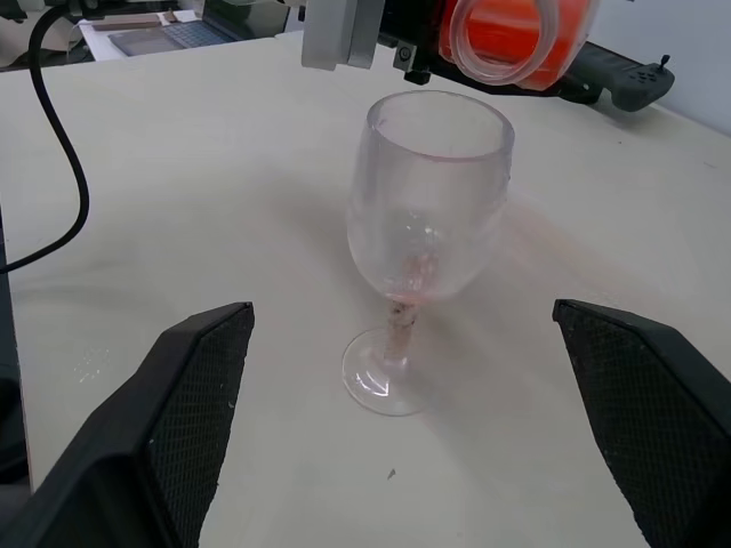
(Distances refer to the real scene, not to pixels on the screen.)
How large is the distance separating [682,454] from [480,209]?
5.15 inches

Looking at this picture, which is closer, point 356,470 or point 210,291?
point 356,470

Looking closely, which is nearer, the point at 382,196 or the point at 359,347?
the point at 382,196

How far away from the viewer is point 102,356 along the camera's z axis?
0.280 meters

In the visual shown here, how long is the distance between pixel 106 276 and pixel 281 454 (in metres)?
0.191

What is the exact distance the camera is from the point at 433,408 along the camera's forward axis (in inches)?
10.71

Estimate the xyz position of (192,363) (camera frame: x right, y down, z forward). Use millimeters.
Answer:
(-26, 14, 70)

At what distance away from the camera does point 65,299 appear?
0.310 m

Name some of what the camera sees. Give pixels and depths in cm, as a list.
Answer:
- translucent orange-red drink (503,29): 18.4 cm

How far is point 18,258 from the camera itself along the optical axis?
1.095 ft

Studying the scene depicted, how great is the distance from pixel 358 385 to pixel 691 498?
22.5cm

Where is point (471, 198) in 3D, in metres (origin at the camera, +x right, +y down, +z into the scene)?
(0.043, -0.031, 0.177)

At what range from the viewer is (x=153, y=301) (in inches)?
12.34

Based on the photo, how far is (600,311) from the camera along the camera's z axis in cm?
8.9

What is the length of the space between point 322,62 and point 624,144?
0.486m

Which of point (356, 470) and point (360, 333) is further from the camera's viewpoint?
point (360, 333)

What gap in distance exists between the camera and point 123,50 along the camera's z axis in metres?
0.947

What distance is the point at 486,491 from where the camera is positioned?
0.781 ft
